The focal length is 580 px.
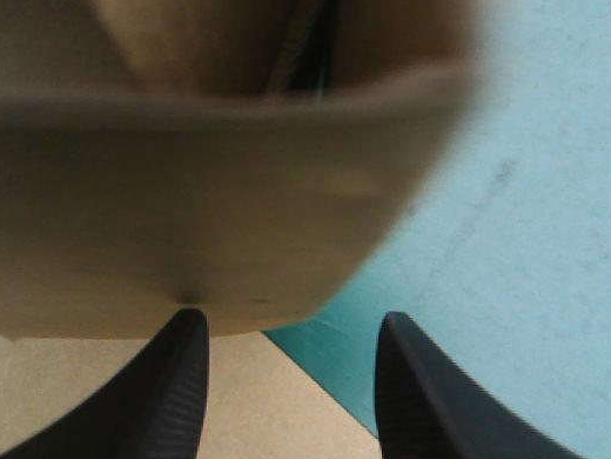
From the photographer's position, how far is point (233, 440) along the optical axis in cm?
21.9

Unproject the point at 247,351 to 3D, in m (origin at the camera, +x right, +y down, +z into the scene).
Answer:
(-0.022, 0.046, 0.221)

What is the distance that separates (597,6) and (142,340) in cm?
21.8

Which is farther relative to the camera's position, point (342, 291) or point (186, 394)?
point (342, 291)

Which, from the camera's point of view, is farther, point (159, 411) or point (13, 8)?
point (13, 8)

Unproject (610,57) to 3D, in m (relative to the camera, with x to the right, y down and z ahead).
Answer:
(0.118, -0.067, 0.228)

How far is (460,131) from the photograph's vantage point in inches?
8.89

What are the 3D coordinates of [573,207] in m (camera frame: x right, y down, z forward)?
(0.101, -0.008, 0.225)

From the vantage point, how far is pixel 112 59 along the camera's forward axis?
0.216 meters

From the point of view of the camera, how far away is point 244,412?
0.721 feet

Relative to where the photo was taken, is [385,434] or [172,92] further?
[172,92]

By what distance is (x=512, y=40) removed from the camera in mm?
228

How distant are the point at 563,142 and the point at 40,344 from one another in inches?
8.36

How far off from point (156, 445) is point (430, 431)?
0.038m

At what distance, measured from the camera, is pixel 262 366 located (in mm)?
221

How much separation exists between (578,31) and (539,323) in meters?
0.114

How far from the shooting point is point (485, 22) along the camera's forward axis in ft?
0.748

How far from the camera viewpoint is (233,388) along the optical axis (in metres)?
0.220

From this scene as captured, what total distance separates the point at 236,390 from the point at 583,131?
16.4cm

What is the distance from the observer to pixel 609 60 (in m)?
0.228
